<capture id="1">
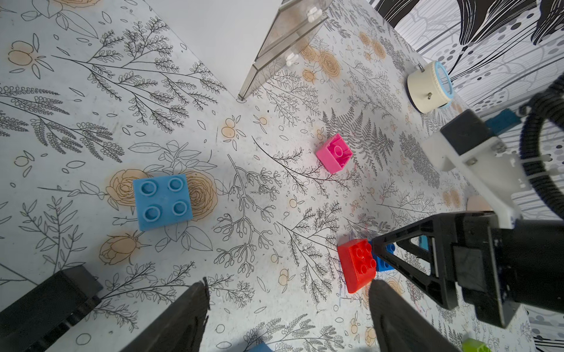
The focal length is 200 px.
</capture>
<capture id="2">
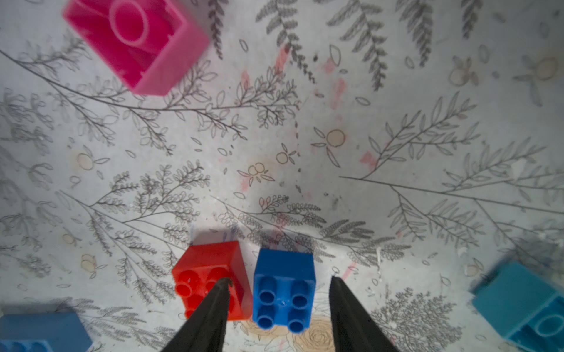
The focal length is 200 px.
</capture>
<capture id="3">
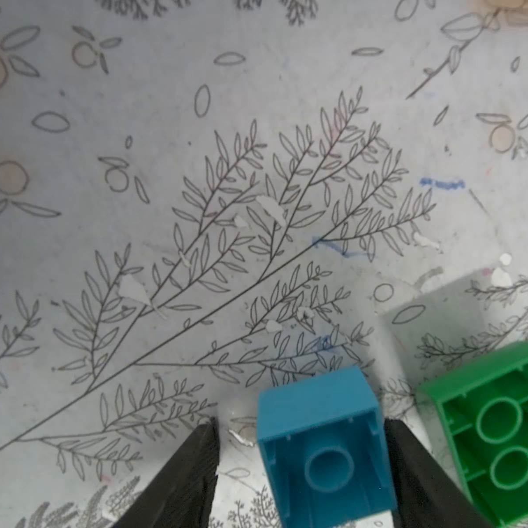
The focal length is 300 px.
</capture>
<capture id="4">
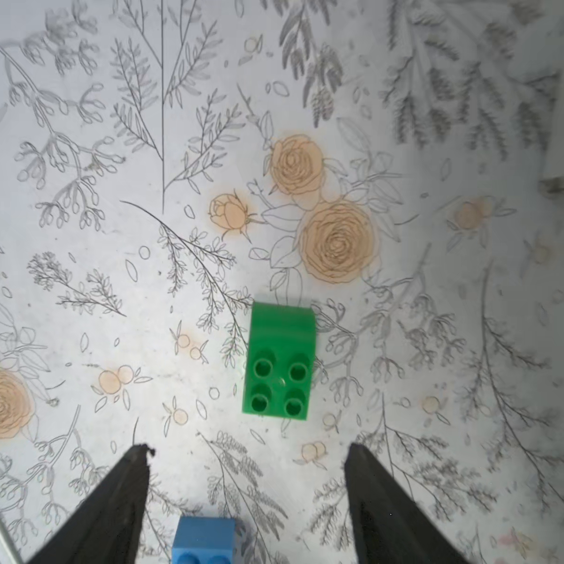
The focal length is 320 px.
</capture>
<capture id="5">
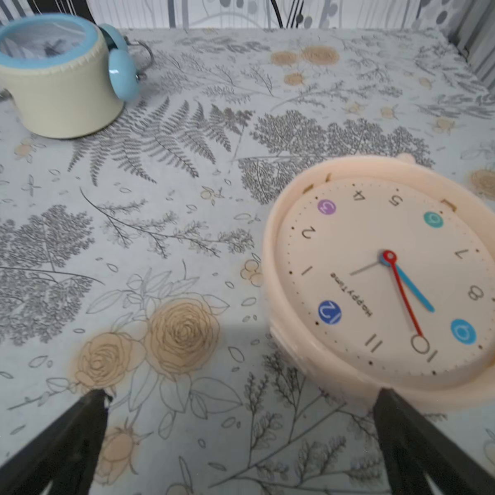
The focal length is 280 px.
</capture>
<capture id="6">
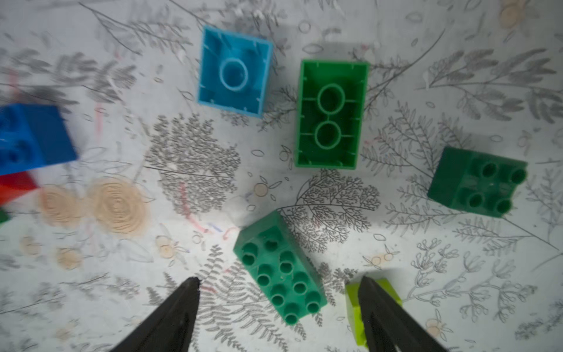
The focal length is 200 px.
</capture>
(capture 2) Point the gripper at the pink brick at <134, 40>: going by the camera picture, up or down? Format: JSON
{"estimate": "up"}
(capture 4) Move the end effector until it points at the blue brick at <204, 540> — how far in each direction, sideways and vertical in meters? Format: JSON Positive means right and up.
{"right_m": -0.024, "up_m": -0.102}
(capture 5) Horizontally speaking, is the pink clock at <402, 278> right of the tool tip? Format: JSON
{"estimate": true}
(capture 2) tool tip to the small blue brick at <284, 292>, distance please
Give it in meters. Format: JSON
{"estimate_m": 0.008}
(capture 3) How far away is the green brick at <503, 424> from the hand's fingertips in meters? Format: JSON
{"estimate_m": 0.061}
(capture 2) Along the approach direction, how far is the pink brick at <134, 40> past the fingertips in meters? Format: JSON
{"estimate_m": 0.021}
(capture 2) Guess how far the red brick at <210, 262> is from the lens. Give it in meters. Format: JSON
{"estimate_m": 0.103}
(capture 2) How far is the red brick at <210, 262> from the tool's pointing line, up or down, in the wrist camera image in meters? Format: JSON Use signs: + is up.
{"up_m": 0.004}
